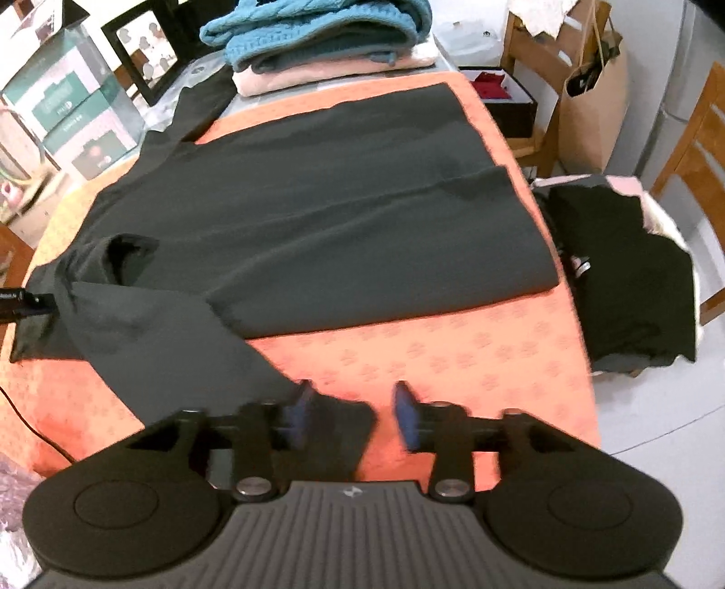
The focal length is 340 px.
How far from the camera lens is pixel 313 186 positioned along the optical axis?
0.298m

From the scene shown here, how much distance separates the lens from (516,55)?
0.746m

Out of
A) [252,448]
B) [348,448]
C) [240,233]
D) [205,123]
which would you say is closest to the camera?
[252,448]

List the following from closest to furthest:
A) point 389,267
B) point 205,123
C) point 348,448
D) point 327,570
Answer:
1. point 327,570
2. point 348,448
3. point 389,267
4. point 205,123

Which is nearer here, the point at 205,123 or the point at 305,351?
the point at 305,351

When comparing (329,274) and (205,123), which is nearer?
(329,274)

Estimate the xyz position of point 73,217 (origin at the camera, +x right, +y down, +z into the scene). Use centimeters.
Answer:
(-51.1, -16.4, 43.4)

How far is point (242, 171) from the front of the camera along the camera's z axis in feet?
1.106

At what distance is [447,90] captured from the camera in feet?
1.003

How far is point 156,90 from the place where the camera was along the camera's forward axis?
58.4cm

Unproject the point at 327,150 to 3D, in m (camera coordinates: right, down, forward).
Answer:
(-0.029, -0.163, 0.322)

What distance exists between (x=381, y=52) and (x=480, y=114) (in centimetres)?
17.1

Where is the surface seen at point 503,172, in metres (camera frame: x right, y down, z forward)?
(0.120, -0.110, 0.239)

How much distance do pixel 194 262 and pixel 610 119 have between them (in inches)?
35.49

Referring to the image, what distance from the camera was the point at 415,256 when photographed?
0.785 feet

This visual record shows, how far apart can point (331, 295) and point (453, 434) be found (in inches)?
6.87

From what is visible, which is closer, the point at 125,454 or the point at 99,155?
the point at 125,454

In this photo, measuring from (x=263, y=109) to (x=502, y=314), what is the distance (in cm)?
42.3

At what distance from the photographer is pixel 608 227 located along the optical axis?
0.443 metres

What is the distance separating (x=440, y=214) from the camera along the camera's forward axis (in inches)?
9.89

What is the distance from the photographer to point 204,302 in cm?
24.7

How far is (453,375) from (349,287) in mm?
95
